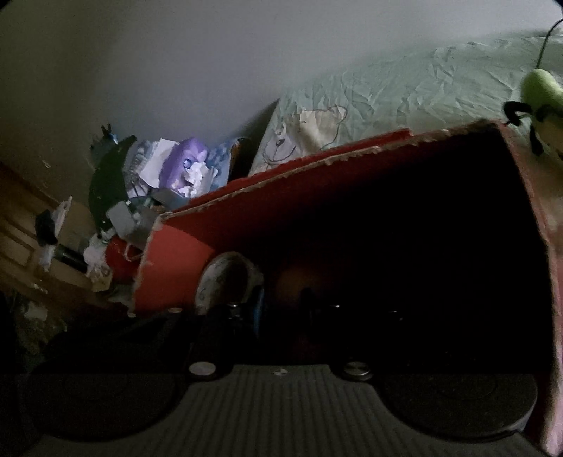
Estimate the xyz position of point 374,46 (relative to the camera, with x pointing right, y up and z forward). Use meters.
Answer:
(0.162, 0.313, 0.358)

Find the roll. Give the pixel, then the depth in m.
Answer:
(224, 285), 0.282 m

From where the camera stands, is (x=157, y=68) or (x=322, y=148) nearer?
(x=322, y=148)

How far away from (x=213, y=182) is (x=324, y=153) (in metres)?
0.39

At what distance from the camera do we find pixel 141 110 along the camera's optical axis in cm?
60.3

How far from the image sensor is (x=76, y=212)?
0.86 meters

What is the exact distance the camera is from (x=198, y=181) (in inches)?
20.37

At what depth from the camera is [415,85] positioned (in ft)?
0.98

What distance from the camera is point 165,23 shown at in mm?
368

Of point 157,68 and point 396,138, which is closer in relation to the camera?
point 396,138

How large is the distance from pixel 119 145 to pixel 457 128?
28.17 inches

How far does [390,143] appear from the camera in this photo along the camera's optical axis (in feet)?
0.40

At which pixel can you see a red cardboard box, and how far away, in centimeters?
(246, 225), 22.4 centimeters

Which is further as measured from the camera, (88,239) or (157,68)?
(88,239)

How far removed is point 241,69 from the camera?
1.524 ft

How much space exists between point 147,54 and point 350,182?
57.9 centimetres

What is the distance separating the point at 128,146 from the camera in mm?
565

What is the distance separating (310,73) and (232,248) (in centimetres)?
37.5

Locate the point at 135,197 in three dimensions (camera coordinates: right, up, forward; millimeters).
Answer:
(-346, 67, 546)
